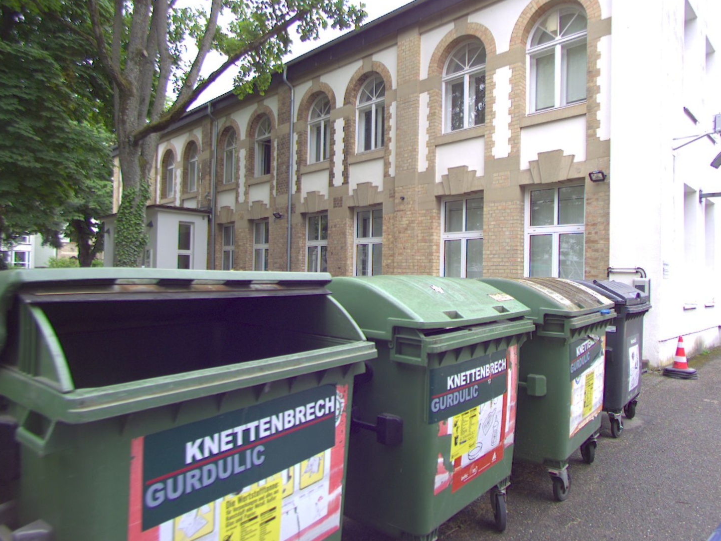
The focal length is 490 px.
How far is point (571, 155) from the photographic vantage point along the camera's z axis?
30.8 feet

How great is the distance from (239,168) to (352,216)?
587cm

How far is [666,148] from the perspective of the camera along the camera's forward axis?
8304 millimetres

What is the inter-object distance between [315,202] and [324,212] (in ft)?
1.43

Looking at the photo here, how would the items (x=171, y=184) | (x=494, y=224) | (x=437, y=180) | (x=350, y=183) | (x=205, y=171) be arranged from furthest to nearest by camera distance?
(x=171, y=184), (x=205, y=171), (x=350, y=183), (x=437, y=180), (x=494, y=224)

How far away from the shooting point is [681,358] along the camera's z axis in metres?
9.00

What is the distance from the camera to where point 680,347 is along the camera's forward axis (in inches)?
355

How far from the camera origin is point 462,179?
36.0ft

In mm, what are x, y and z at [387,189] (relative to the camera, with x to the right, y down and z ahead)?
(690, -1985, 12556)

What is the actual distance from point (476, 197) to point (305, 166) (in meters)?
5.61

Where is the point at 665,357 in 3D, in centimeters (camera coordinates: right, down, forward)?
(506, 138, 832)

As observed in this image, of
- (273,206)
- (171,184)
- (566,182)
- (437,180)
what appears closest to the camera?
(566,182)

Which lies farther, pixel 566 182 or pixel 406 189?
pixel 406 189

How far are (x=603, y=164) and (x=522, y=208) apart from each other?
169cm

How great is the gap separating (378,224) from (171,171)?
12.9 meters

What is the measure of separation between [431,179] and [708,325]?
6675 mm

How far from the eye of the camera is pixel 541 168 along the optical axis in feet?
32.0

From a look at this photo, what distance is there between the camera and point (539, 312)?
10.6 ft

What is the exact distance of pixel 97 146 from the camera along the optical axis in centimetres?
1332

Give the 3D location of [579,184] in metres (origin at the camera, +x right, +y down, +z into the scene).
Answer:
(4.35, -1.65, 9.91)

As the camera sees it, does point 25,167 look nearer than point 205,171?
Yes

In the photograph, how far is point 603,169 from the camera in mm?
8938
